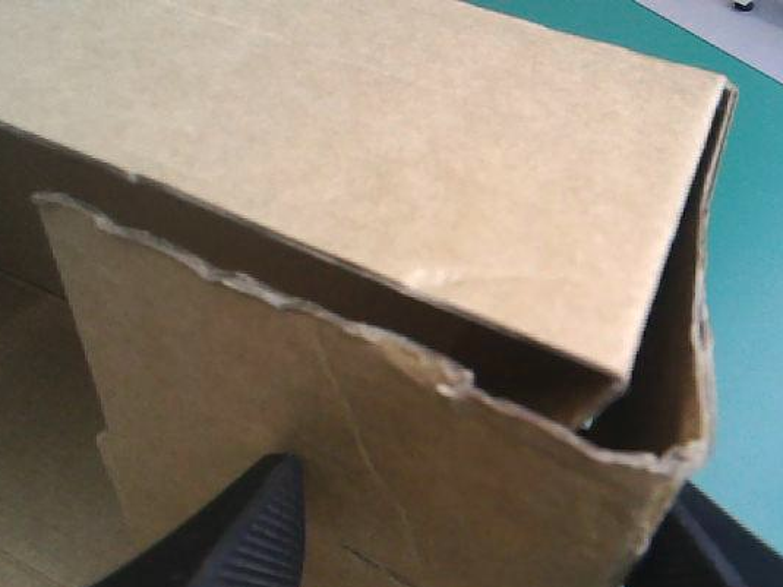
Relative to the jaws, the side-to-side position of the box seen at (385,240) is 0.4 in left.
